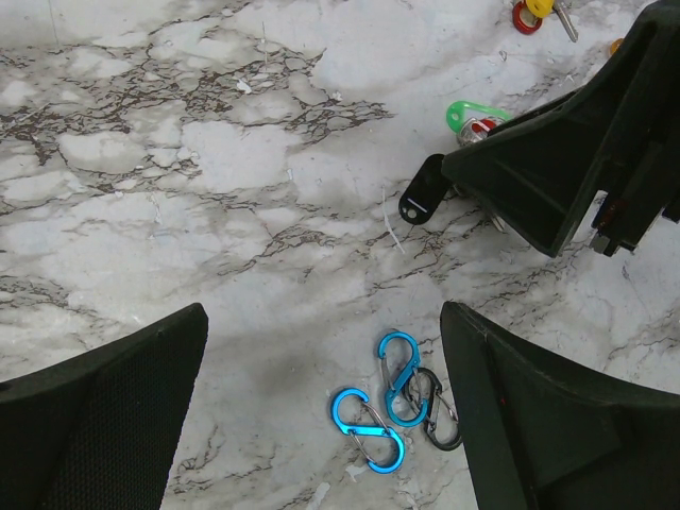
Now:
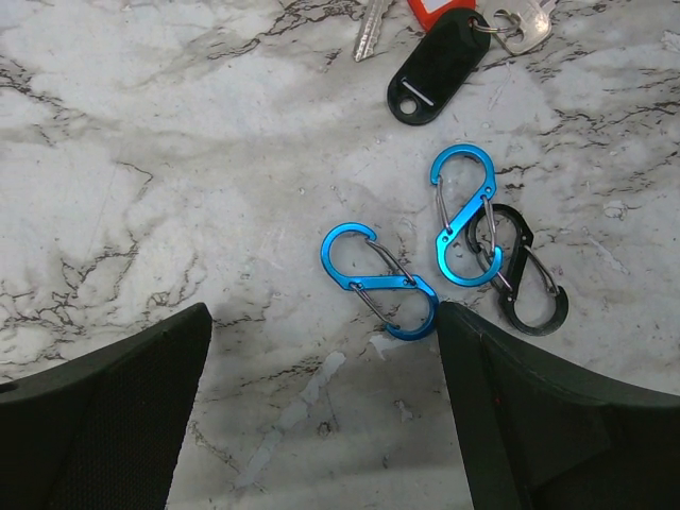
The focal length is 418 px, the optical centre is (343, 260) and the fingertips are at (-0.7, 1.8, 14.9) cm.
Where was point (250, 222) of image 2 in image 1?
[256, 395]
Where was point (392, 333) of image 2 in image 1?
[371, 467]
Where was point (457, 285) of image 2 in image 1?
[401, 426]
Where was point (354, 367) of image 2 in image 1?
[336, 491]
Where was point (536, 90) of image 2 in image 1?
[435, 289]
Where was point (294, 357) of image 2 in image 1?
[294, 492]
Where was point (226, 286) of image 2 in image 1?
[241, 446]
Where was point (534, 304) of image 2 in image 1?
[445, 428]
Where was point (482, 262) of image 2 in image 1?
[414, 407]
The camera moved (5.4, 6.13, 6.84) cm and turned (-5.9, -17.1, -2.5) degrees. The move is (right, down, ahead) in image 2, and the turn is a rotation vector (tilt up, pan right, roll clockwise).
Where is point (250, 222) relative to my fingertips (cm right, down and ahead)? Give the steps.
Match in image 1: (256, 395)
Lens distortion: small
Without the rotation = (256, 395) rotated by (5.9, 17.1, 2.5) degrees = (378, 346)
Shift in x = 378 - 250 = 128 px
Pixels from centre = 378 - 343 = 35 px
Depth = (focal length · move right - pixels from centre · move ahead) / shift = (418 · 5.4 - 35 · 6.84) / 128 = (2257.2 - 239.4) / 128 = 2017.8 / 128 = 15.8 cm
Right of the camera = (x - centre x) · depth / focal length = (250 - 343) · 15.8 / 418 = -3.5 cm
Down from the camera = (y - centre y) · depth / focal length = (222 - 260) · 15.8 / 418 = -1.4 cm
From the fingertips = (right, down, depth) - fingertips = (-3.5, -1.4, 15.8) - (-0.7, 1.8, 14.9) = (-2.8, -3.2, 0.9) cm
Between the fingers? no
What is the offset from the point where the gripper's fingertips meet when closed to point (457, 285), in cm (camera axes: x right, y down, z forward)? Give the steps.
Match in image 1: (401, 426)
Lens distortion: small
Without the rotation = (401, 426) rotated by (5.9, 17.1, 2.5) degrees = (526, 395)
Shift in y = 395 - 285 = 110 px
Pixels from centre = 395 - 260 = 135 px
Depth = (focal length · move down - pixels from centre · move ahead) / shift = (418 · 6.13 - 135 · 6.84) / 110 = (2562.34 - 923.4) / 110 = 1638.94 / 110 = 14.9 cm
Right of the camera = (x - centre x) · depth / focal length = (457 - 343) · 14.9 / 418 = 4.1 cm
Down from the camera = (y - centre y) · depth / focal length = (285 - 260) · 14.9 / 418 = 0.9 cm
From the fingertips = (right, down, depth) - fingertips = (4.1, 0.9, 14.9) - (-0.7, 1.8, 14.9) = (4.8, -0.9, 0.0) cm
Between the fingers? maybe
